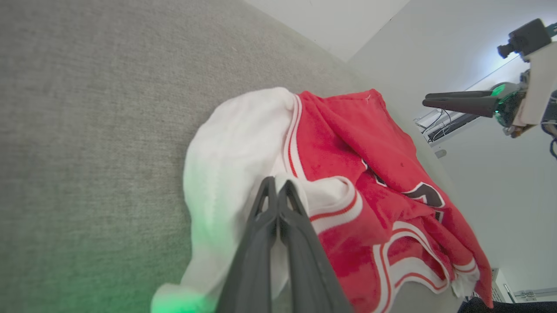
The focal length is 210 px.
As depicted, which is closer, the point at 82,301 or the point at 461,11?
the point at 82,301

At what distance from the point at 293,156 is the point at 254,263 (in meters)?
0.095

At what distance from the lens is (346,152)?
7.63 inches

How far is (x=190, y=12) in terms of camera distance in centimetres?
18.0

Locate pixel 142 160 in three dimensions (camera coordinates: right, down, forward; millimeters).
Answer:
(-63, 5, 99)

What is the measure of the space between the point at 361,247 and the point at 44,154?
171 millimetres

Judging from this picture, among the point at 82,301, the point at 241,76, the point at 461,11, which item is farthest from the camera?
the point at 461,11

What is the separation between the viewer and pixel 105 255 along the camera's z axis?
0.077 m

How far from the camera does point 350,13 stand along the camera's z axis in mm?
570

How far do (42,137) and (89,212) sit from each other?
0.036 meters

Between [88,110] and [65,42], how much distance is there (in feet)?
0.144

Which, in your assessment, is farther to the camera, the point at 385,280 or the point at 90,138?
the point at 385,280

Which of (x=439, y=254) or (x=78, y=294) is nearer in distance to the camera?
(x=78, y=294)

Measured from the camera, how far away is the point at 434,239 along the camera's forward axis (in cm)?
23.7

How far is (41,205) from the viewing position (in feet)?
0.236

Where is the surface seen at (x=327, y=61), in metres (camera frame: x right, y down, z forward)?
(0.076, -0.133, 0.318)

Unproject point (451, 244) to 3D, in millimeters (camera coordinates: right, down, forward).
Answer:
(196, 106, 233)

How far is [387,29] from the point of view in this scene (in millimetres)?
678

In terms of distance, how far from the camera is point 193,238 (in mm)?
94

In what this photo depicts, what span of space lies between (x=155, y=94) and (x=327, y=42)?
62.8 cm

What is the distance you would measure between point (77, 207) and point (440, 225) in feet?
1.009

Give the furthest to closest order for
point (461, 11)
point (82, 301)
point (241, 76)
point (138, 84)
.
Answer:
point (461, 11), point (241, 76), point (138, 84), point (82, 301)

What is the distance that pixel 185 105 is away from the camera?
126 millimetres
